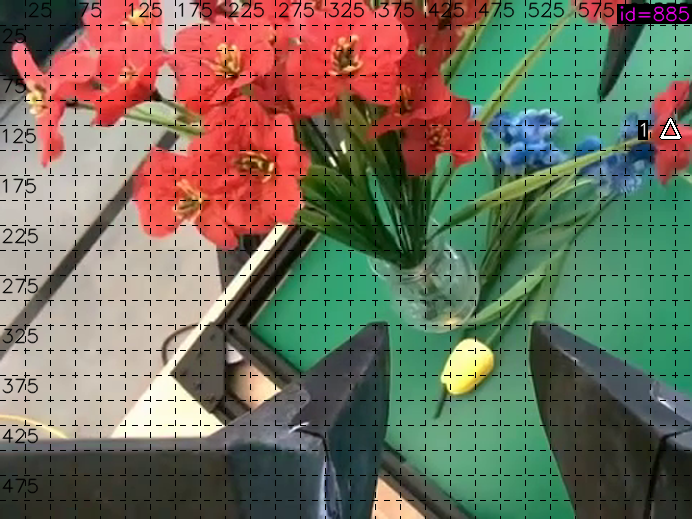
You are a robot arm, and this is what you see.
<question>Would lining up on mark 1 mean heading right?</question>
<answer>Yes</answer>
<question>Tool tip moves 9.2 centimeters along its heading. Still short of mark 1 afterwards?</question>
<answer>No</answer>
